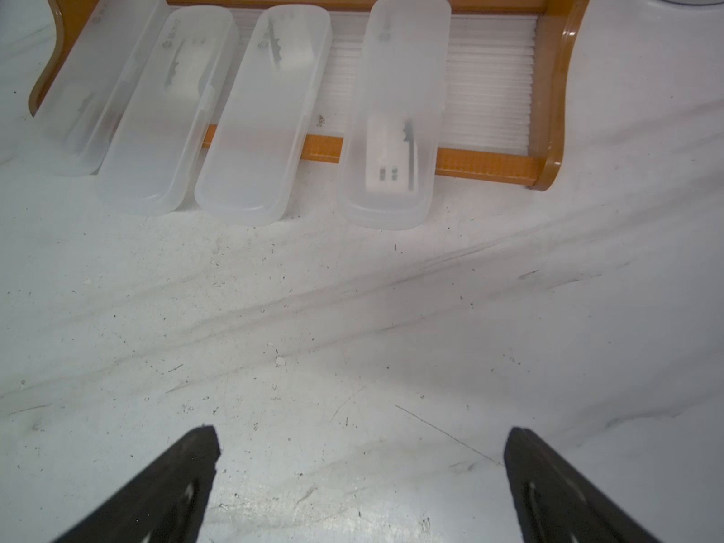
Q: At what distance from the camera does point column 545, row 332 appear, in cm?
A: I'd estimate 22.9 centimetres.
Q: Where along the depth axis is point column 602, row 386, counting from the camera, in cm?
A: Approximately 21.5 centimetres.
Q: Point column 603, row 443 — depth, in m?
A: Roughly 0.206 metres from the viewpoint.
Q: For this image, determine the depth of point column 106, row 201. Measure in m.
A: 0.263 metres or so.
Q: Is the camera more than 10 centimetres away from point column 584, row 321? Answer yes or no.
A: Yes.
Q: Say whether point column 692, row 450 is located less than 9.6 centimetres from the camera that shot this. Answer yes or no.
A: No.
